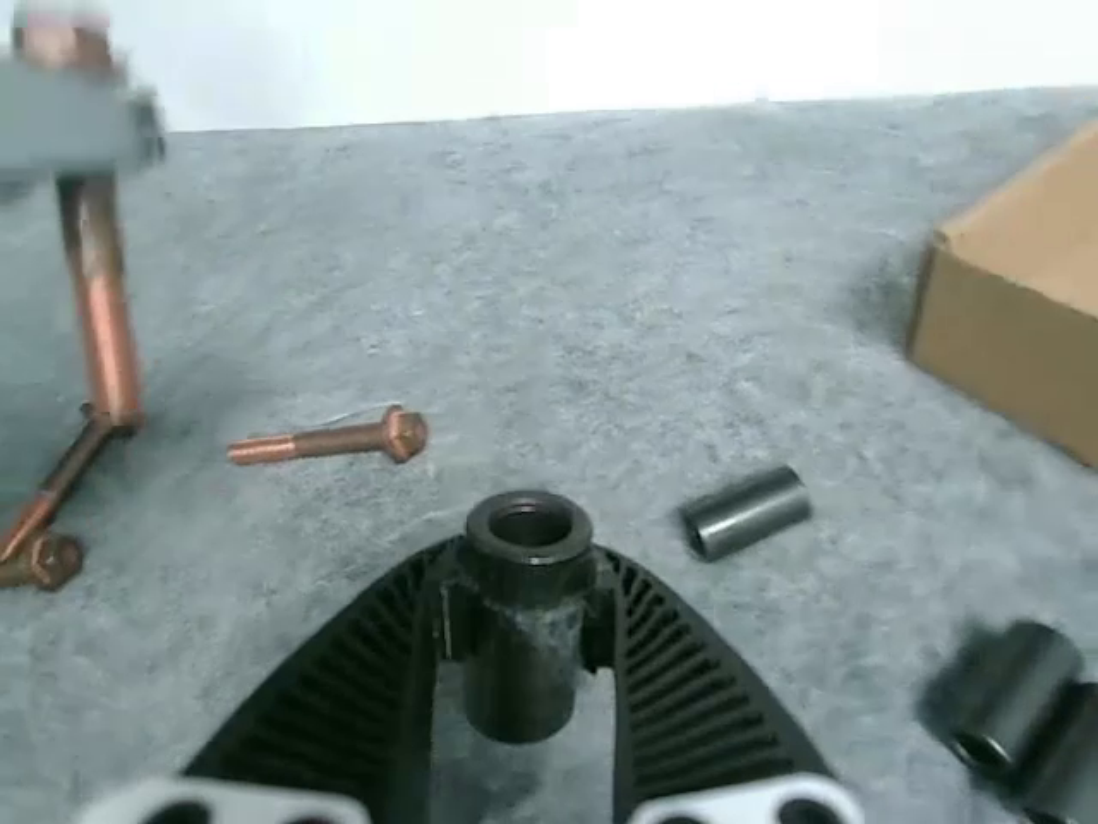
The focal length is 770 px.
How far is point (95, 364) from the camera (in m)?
0.149
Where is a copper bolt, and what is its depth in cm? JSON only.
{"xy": [52, 558], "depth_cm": 25.3}
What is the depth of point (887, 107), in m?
0.382
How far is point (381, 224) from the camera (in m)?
0.394
